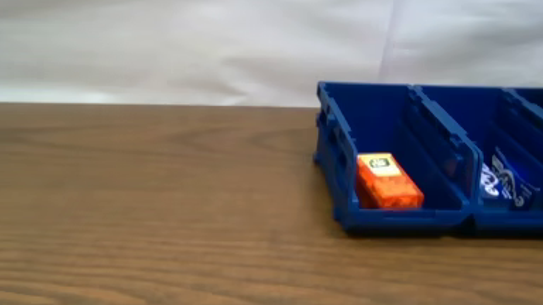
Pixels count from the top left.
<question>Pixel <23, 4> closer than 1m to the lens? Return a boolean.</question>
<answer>true</answer>
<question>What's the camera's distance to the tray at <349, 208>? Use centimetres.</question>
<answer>36.9cm</answer>
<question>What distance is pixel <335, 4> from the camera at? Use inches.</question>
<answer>21.8in</answer>
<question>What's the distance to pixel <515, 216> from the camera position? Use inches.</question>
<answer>15.2in</answer>
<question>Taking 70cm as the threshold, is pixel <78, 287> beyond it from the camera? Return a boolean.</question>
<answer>false</answer>
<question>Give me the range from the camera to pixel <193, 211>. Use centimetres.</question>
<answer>40.2cm</answer>
